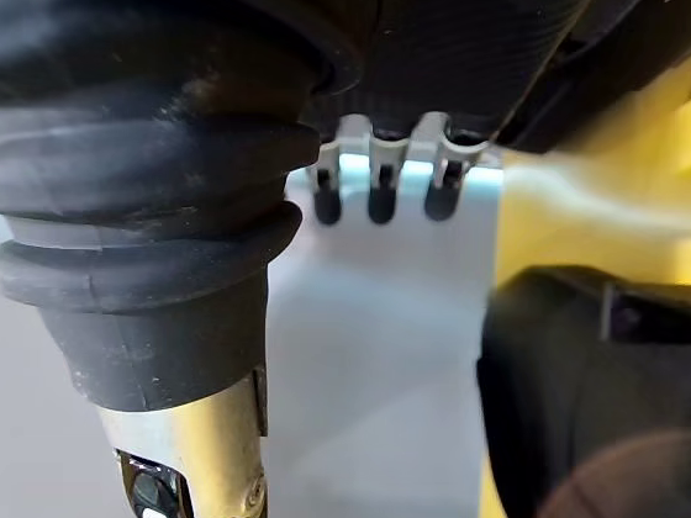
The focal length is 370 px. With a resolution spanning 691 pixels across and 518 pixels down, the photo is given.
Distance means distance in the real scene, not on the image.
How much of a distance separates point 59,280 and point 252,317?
3.0 centimetres

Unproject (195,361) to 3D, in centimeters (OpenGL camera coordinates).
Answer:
(-2.6, -1.8, -6.3)

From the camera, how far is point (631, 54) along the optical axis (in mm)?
124

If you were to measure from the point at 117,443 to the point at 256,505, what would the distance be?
0.122 ft

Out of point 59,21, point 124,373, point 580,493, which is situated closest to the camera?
point 59,21

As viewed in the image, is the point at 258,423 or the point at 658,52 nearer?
the point at 258,423

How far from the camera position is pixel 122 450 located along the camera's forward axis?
0.070 m

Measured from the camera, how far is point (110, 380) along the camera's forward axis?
0.061m

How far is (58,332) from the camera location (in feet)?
0.190

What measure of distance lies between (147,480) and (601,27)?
162 mm

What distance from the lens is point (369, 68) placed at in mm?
80

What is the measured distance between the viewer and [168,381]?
6.2 centimetres

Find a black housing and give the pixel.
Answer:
[611, 410]

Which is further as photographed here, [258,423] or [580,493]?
[580,493]

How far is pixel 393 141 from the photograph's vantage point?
13.8cm

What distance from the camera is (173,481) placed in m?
0.074

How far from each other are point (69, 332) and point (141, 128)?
3.6cm

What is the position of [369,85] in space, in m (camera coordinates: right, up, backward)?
(0.005, 0.040, -0.086)
